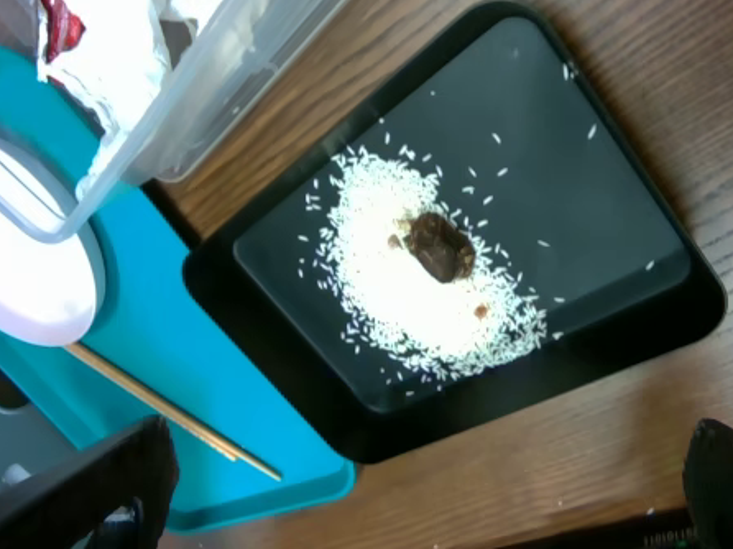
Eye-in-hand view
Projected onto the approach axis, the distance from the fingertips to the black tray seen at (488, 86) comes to 8.1 inches.
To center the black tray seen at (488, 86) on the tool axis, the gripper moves 1.2 inches right and 1.4 inches up.
